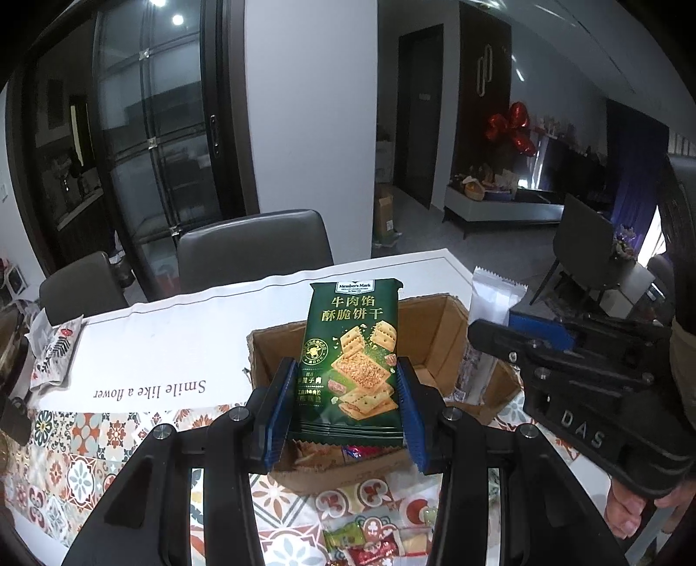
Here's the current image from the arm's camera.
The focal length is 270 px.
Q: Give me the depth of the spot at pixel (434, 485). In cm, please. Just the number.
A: 25.9
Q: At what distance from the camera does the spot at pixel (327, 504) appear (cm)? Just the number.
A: 24.7
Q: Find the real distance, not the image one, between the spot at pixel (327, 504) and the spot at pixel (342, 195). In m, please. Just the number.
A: 1.299
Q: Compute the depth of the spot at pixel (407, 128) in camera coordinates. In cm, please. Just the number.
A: 274.6
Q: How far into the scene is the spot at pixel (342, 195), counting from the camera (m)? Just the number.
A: 1.301
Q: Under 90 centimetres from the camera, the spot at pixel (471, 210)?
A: No.
